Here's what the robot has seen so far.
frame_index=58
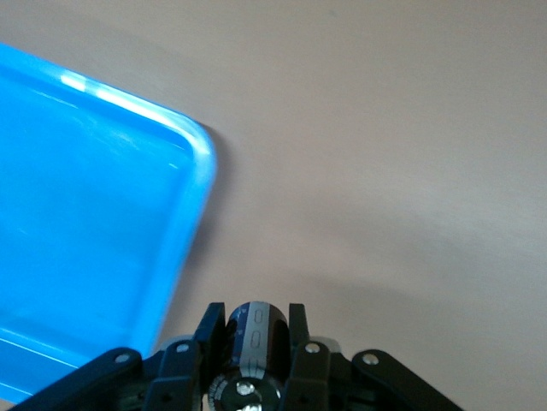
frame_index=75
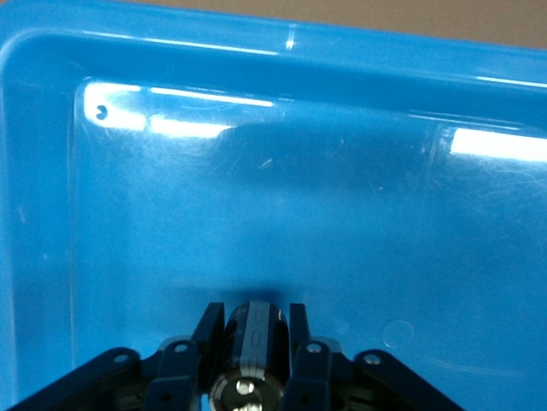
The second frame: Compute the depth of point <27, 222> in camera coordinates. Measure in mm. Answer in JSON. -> {"estimate_mm": 148}
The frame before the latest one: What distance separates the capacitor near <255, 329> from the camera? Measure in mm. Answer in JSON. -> {"estimate_mm": 135}
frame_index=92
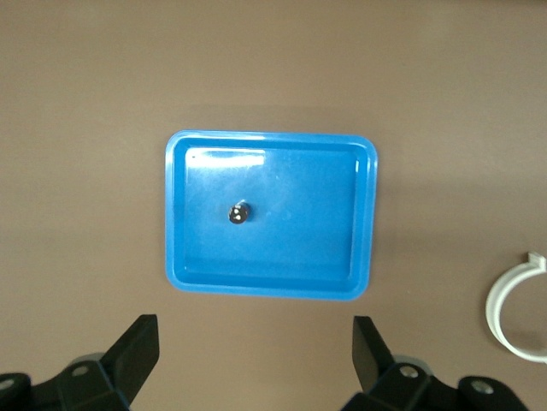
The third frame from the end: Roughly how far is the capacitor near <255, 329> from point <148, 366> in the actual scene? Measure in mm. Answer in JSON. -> {"estimate_mm": 42}
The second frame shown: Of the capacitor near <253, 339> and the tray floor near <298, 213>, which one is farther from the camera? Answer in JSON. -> {"estimate": "tray floor"}
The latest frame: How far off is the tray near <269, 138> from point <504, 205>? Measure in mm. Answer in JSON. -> {"estimate_mm": 401}
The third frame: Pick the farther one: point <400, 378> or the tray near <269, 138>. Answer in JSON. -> {"estimate": "tray near <269, 138>"}
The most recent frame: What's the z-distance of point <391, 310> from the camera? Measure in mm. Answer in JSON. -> {"estimate_mm": 571}
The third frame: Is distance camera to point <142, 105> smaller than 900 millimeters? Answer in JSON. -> {"estimate": true}
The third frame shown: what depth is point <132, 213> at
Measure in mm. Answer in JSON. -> {"estimate_mm": 569}
